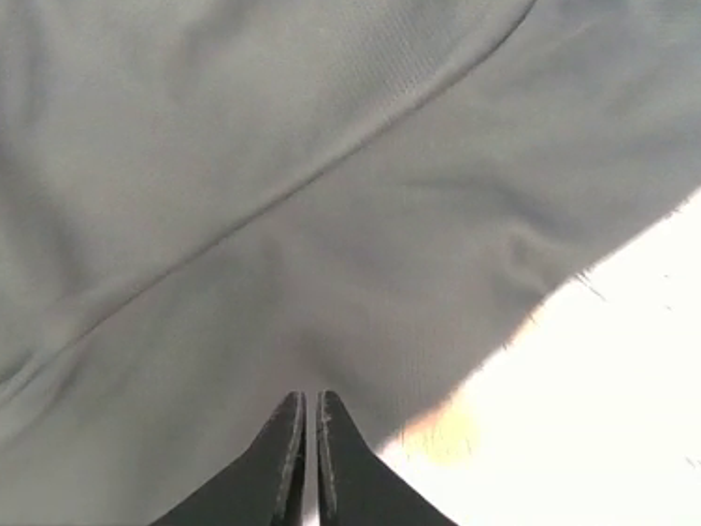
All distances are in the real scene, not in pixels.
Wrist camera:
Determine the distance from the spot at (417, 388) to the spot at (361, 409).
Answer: 1.7 centimetres
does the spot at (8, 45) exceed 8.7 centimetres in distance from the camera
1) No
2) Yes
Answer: 2)
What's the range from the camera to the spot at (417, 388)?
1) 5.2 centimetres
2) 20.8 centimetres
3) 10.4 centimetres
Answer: 2)
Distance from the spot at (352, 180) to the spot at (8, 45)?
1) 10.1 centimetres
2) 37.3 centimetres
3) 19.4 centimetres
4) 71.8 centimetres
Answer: 1)
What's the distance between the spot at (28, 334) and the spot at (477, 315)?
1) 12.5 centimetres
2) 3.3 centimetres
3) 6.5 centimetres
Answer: 1)
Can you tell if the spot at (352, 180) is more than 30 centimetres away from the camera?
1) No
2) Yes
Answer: 1)
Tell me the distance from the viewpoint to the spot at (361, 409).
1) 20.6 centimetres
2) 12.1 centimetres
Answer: 1)
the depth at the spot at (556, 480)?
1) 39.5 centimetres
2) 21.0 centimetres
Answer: 2)
